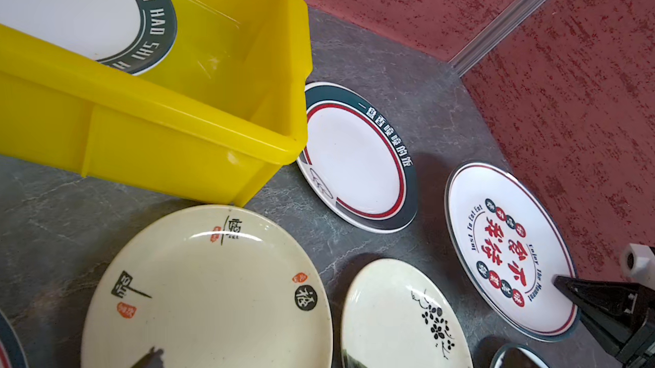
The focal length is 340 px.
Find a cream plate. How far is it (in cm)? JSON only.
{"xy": [208, 319], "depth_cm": 21.9}
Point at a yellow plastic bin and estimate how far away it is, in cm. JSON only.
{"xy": [8, 94], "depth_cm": 16.2}
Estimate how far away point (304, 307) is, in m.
0.256
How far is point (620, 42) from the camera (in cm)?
61.6
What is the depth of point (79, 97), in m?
0.167
